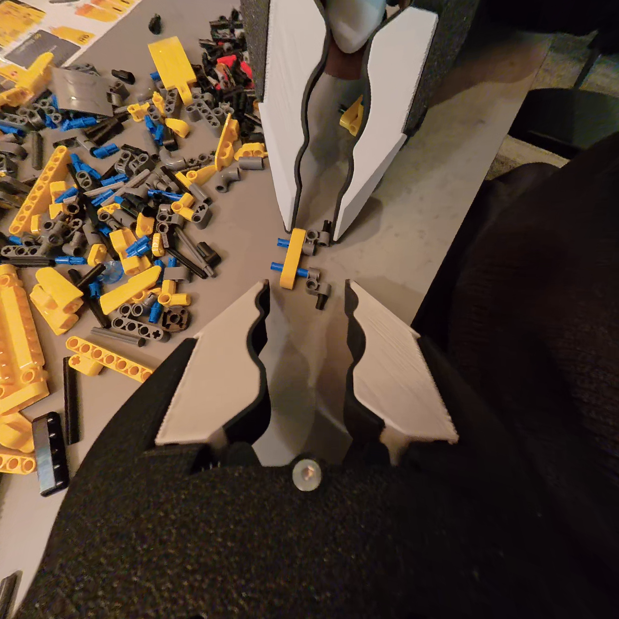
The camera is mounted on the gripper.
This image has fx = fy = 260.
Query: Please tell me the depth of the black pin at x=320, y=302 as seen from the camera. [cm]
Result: 15.4
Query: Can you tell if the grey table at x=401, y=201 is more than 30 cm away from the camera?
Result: No
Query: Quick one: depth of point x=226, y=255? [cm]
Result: 16.8
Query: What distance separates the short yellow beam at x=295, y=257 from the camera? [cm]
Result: 15.8
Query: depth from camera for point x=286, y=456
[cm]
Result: 13.6
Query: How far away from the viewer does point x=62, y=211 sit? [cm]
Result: 16.6
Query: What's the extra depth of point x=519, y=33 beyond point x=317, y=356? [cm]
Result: 6.8
